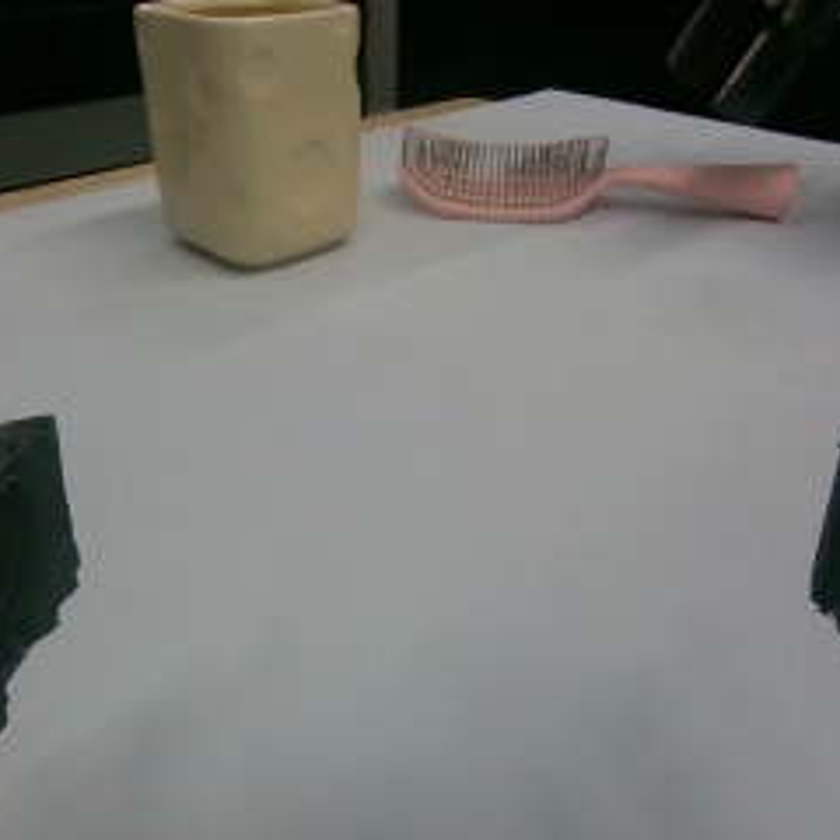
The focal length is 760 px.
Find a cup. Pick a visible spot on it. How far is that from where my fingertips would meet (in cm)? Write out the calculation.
Where the fingertips would meet: pixel (435, 471), depth ≈ 11.4 cm
Cup: pixel (253, 120), depth ≈ 32.2 cm
Ahead = object depth − fingertip depth = 32.2 − 11.4 = 20.8 cm
Right of the fingertips ≈ -5.9 cm
Down from the fingertips ≈ -13.5 cm
Distance = √(ahead² + right² + down²) = √(20.8² + (-5.9)² + (-13.5)²) = 25.5 cm
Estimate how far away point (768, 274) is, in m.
0.372
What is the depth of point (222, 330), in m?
0.317
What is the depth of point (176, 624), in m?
0.189
